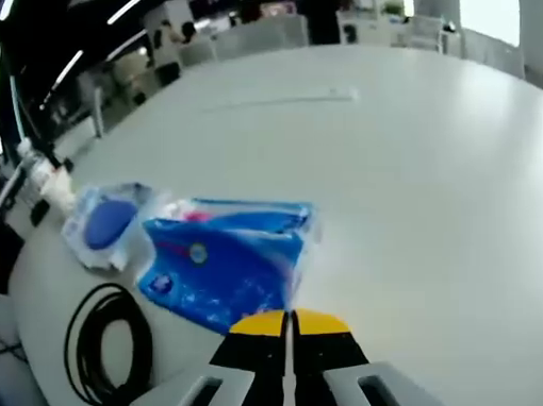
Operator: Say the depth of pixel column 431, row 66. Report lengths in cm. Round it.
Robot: Somewhere near 42 cm.
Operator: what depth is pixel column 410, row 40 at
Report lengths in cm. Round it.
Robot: Close to 184 cm.
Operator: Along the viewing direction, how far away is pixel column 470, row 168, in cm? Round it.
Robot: Pixel column 470, row 168 sits about 17 cm away.
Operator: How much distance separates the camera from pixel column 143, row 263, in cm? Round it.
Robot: I'd say 18 cm.
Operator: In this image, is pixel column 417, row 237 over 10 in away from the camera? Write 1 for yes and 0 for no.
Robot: 0
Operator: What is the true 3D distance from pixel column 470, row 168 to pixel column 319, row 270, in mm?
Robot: Close to 197 mm.
